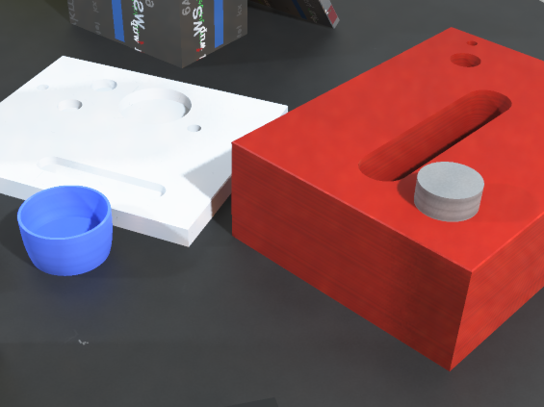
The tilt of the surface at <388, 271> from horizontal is 90°.
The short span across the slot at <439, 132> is 2.0 cm.
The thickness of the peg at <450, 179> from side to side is 2.4 cm.
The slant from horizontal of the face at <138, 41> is 90°.
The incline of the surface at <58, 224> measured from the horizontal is 1°.
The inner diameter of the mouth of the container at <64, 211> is 3.6 cm.
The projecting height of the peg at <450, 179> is 1.0 cm.
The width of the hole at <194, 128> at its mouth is 0.7 cm.
